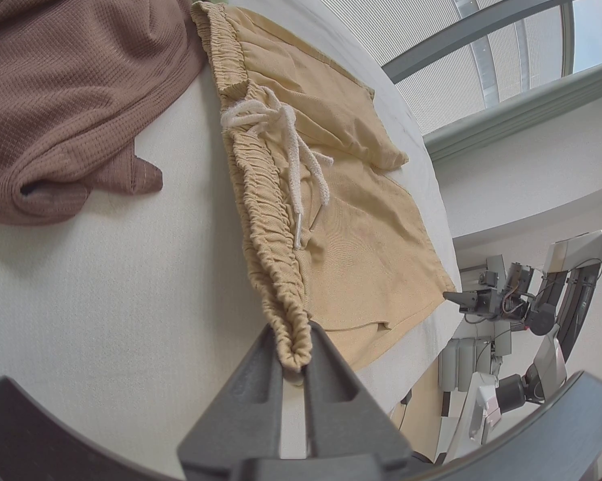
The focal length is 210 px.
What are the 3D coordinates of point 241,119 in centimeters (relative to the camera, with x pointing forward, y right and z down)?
(11.5, -3.7, -7.6)

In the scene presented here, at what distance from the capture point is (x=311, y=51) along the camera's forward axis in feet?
0.881

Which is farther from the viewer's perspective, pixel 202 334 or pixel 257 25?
pixel 257 25

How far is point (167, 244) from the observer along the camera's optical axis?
0.108m

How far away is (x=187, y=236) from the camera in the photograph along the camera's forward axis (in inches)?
4.61

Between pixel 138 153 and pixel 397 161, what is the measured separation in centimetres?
44.3

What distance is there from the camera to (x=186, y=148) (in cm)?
12.3

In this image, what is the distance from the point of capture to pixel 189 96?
0.129 meters

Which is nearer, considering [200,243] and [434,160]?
[200,243]

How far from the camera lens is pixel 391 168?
0.404 m

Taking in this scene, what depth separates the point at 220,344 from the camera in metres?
0.119

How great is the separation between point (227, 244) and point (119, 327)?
0.082 metres

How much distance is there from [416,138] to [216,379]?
120.5 centimetres

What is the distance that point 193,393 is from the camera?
0.329 ft

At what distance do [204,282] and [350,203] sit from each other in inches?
7.49

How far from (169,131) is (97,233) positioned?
0.083 m

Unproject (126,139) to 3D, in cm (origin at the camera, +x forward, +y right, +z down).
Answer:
(7.7, -8.9, -4.9)

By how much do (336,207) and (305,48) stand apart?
284mm

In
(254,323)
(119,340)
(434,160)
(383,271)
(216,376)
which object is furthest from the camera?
(434,160)

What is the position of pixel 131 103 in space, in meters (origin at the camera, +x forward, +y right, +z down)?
(0.077, -0.092, -0.072)

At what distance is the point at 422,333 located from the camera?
40.4 centimetres

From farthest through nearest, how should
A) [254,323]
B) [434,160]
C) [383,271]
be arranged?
[434,160] > [383,271] > [254,323]

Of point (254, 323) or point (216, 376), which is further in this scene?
point (254, 323)
